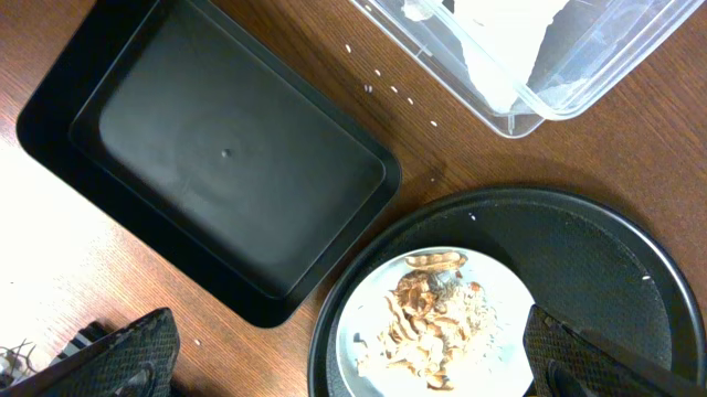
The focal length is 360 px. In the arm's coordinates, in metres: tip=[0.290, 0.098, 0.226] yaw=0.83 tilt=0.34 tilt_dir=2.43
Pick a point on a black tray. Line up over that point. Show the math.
Black tray: at (172, 121)
Going straight down, the gripper lands at: (355, 207)
Gap right in the image ≈ -0.167 m
Gap up in the image ≈ 0.075 m
Image right, in the arm's axes = (cos(yaw), sin(yaw)) = (cos(0.83), sin(0.83)) = (0.675, 0.738)
Image up, in the arm's axes = (-sin(yaw), cos(yaw)) = (-0.738, 0.675)
Move = gap right · image right + gap up · image up = -0.167 · (0.675, 0.738) + 0.075 · (-0.738, 0.675) = (-0.168, -0.073) m
Goal = tip + move = (0.290, 0.098) + (-0.168, -0.073) = (0.122, 0.025) m
Distance to move = √((-0.168)² + (-0.073)²) = 0.183 m
Lined up already (within 0.02 m)? 0.183 ≥ 0.02, so no
